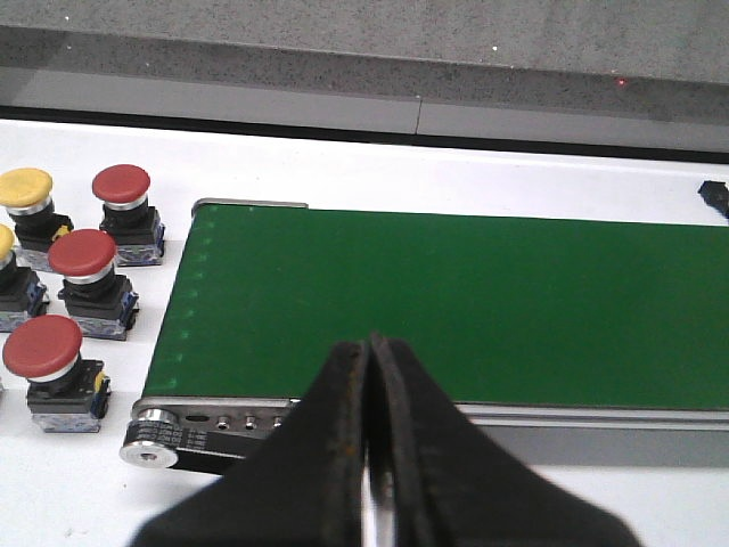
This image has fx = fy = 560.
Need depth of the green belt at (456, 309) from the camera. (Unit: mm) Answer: 342 mm
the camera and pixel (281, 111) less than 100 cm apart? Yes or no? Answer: yes
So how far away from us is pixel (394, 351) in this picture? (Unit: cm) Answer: 10.8 cm
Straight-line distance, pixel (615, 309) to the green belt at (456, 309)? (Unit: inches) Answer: 4.0 in
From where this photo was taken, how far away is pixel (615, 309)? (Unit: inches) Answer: 13.8 in
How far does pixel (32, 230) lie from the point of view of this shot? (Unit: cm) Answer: 39.3 cm
